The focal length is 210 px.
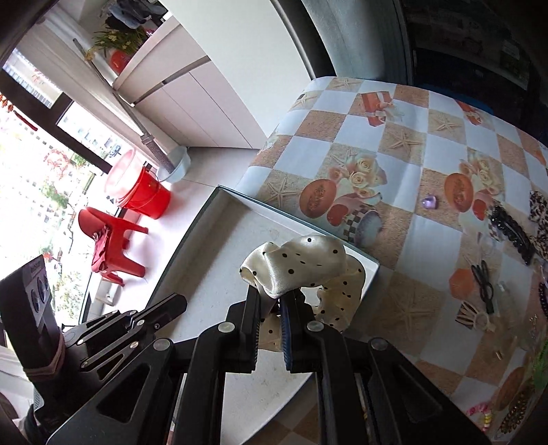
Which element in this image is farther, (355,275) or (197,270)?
(197,270)

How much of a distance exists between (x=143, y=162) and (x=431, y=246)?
6.046 feet

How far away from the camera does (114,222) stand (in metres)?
1.141

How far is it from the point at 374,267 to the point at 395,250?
47 millimetres

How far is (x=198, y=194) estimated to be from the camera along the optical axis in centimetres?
127.8

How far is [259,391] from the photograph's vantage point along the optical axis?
177 millimetres

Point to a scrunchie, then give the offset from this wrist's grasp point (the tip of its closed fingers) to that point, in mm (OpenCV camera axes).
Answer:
[301, 267], offset (16, -18, -18)

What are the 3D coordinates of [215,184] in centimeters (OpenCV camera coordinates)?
(-32.1, -29.8, 122.9)

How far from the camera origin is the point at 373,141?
0.761ft

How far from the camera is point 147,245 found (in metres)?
1.344

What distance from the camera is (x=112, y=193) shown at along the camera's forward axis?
3.491ft

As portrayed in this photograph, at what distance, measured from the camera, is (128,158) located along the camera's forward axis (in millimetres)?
1191

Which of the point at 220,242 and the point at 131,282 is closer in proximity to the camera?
the point at 220,242

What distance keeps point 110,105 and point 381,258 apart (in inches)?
64.20

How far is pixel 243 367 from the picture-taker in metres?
0.066

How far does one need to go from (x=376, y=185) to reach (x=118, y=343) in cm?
28.4

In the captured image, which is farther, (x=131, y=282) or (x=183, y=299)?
(x=131, y=282)

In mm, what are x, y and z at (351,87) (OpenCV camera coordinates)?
(147, -260, 287)
